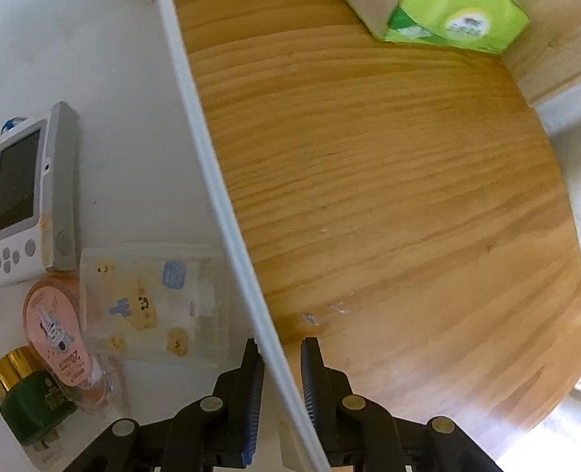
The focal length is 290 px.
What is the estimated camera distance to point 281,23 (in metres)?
0.16

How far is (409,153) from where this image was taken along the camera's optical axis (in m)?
0.16

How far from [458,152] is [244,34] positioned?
15.5cm

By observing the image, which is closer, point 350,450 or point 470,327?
point 350,450

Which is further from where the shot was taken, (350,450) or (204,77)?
(204,77)

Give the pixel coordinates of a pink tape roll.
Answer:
(58,340)

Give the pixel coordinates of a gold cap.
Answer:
[15,365]

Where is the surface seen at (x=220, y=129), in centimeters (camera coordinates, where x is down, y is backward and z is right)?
(-5.7, -14.5, -3.7)

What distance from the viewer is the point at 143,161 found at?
14.4 cm

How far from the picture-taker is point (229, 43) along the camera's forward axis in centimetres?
15.3

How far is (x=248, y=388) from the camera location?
8.4cm

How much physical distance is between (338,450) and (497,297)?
0.16 meters

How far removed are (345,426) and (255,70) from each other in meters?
0.18

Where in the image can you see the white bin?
(203, 160)

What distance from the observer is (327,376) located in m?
0.09

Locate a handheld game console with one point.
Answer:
(25, 193)

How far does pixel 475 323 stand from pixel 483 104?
16.1 cm

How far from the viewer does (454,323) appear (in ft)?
0.48

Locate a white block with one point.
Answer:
[2, 439]

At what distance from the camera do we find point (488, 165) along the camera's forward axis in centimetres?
16.4

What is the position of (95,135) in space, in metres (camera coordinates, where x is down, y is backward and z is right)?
(-0.067, -0.147, -0.122)
